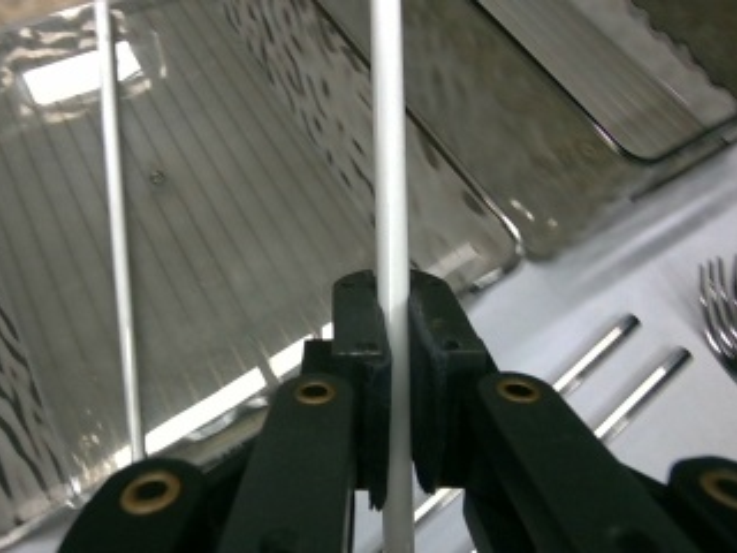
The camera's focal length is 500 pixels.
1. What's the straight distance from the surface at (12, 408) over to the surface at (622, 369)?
9.0 inches
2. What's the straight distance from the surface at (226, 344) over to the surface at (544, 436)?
6.1 inches
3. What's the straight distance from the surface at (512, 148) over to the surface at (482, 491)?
6.6 inches
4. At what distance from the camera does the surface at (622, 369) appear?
8.6 inches
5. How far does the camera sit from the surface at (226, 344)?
7.7 inches
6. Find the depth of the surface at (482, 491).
2.8 inches
